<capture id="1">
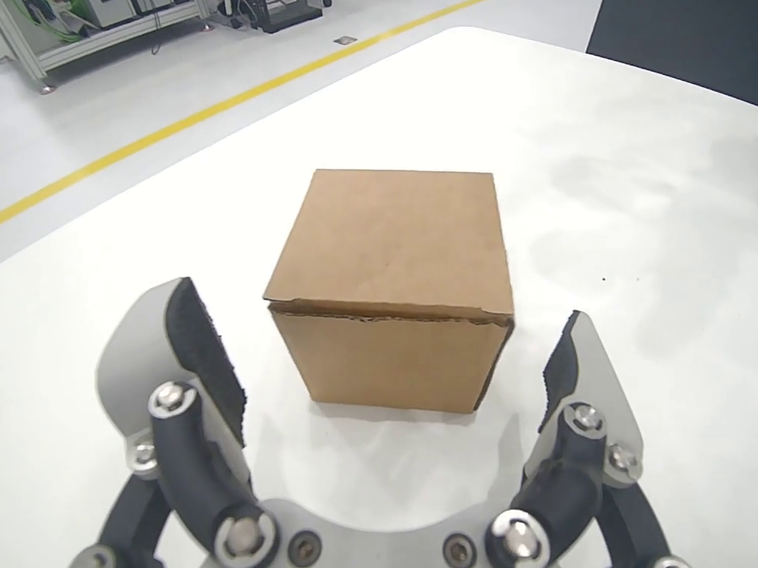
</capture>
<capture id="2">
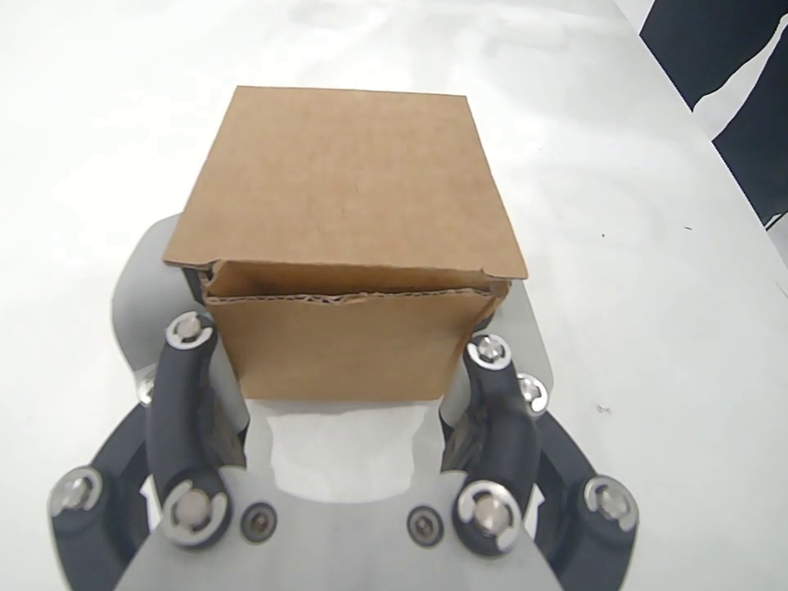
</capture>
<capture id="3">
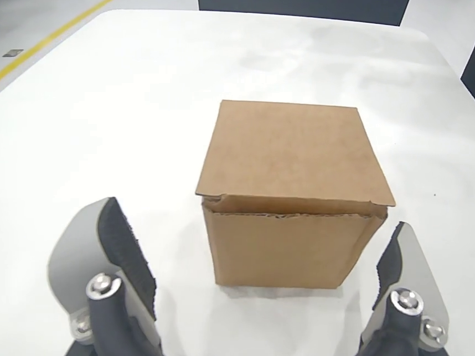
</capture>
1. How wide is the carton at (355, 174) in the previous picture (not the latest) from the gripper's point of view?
Approximately 8.9 centimeters.
